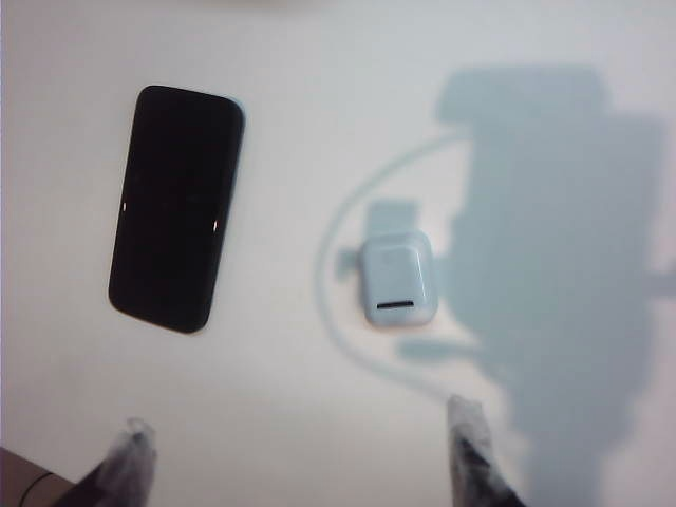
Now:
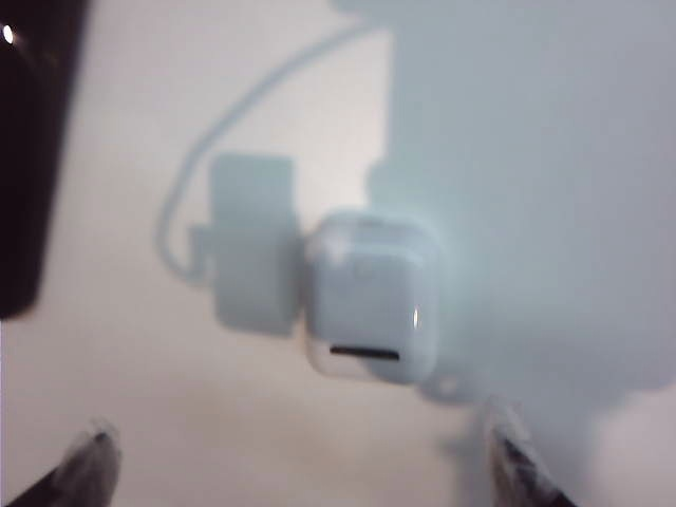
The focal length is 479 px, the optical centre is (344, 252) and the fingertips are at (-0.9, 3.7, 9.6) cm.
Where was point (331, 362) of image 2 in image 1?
[378, 314]
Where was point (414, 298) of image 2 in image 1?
[416, 270]
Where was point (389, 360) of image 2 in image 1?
[408, 307]
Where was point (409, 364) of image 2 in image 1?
[419, 308]
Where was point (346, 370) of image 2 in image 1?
[386, 318]
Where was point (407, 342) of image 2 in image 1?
[417, 294]
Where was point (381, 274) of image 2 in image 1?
[397, 259]
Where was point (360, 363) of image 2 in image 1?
[393, 312]
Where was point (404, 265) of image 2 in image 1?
[407, 252]
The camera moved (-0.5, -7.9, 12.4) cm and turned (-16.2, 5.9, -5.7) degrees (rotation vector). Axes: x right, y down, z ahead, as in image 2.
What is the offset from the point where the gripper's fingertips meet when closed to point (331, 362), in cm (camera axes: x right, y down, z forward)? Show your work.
Match in image 1: (378, 314)
Lens distortion: small
Without the rotation = (378, 314) rotated by (16.2, -5.9, 5.7) degrees = (329, 178)
Disparity in y = 178 − 362 = -184 px
Pixels from centre = 178 − 252 = -74 px
Depth = (focal length × move down − pixels from centre × move ahead) / disparity = (479 × (-7.9) − (-74) × 12.4) / (-184) = (-3784.1 − (-917.6)) / (-184) = -2866.5 / (-184) = 15.6 cm
Right of the camera = (x − centre x) × depth / focal length = (331 − 344) × 15.6 / 479 = -0.4 cm
Down from the camera = (y − centre y) × depth / focal length = (362 − 252) × 15.6 / 479 = 3.6 cm
Offset = (right, down, depth) − fingertips = (-0.4, 3.6, 15.6) − (-0.9, 3.7, 9.6) = (0.5, -0.1, 6.0) cm
Is that point where the fingertips would close? no
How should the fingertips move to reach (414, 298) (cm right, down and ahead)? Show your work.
Match in image 1: (416, 270)
Lens distortion: small
Without the rotation = (416, 270) rotated by (16.2, -5.9, 5.7) degrees = (372, 138)
Disparity in y = 138 − 298 = -160 px
Pixels from centre = 138 − 252 = -114 px
Depth = (focal length × move down − pixels from centre × move ahead) / disparity = (479 × (-7.9) − (-114) × 12.4) / (-160) = (-3784.1 − (-1413.6)) / (-160) = -2370.5 / (-160) = 14.8 cm
Right of the camera = (x − centre x) × depth / focal length = (414 − 344) × 14.8 / 479 = 2.2 cm
Down from the camera = (y − centre y) × depth / focal length = (298 − 252) × 14.8 / 479 = 1.4 cm
Offset = (right, down, depth) − fingertips = (2.2, 1.4, 14.8) − (-0.9, 3.7, 9.6) = (3.1, -2.3, 5.2) cm
Is that point where the fingertips would close? no
